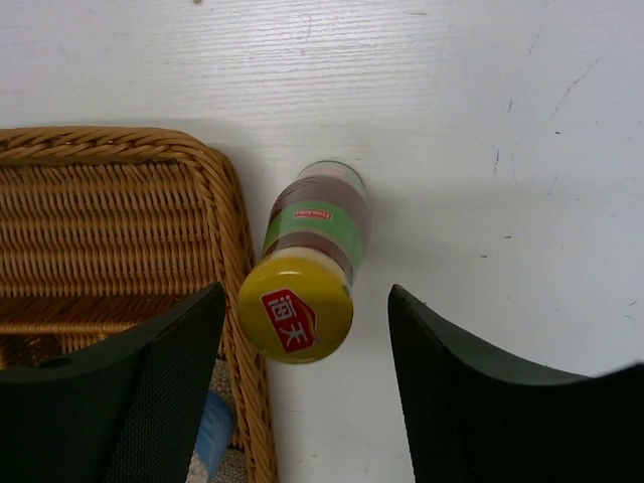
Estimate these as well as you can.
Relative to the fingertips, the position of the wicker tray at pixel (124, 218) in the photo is higher.
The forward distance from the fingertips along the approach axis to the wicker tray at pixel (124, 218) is 12.1 centimeters.
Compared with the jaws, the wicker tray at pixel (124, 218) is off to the left.
